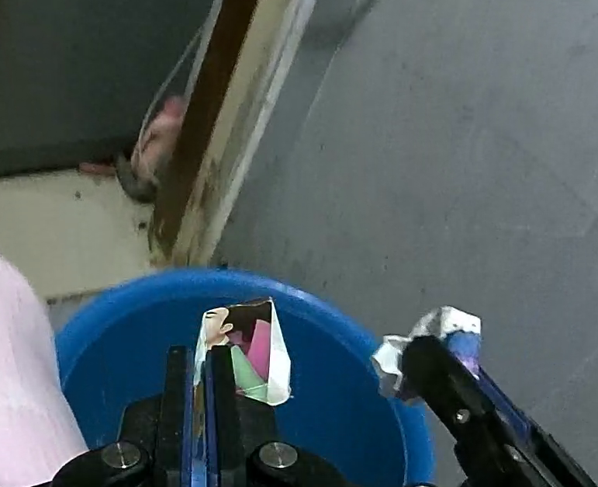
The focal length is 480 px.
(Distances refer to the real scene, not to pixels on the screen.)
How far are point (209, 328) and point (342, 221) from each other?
68.3cm

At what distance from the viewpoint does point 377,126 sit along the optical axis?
74.0 centimetres

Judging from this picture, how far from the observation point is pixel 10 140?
0.882 metres

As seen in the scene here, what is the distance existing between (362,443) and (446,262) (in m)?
0.389

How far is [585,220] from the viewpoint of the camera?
53.2cm

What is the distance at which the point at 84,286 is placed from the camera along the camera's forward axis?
32.99 inches

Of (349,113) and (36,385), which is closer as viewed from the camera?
(36,385)

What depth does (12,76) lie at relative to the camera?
0.779 metres

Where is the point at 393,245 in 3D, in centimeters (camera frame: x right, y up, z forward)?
(15.2, -0.3, 75.2)

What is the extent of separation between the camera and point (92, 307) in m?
0.308

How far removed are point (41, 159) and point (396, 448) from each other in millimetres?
992

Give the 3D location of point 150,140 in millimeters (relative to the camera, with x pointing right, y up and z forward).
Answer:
(-347, 246, 1069)

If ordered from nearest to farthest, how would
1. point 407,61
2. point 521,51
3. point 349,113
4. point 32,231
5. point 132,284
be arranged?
point 132,284 → point 521,51 → point 407,61 → point 349,113 → point 32,231

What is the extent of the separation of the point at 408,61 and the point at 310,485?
70.4cm

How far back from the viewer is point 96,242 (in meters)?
0.931

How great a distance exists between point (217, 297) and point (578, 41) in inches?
21.19

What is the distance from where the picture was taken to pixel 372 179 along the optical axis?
762 millimetres

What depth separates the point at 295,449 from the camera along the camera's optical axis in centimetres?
8.2

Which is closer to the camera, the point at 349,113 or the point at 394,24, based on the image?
the point at 394,24

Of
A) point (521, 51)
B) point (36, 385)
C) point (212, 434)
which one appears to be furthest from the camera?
point (521, 51)

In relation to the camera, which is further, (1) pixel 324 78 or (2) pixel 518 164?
(1) pixel 324 78

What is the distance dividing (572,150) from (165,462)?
613 millimetres

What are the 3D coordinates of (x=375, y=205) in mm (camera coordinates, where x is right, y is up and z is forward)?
(126, 60, 766)
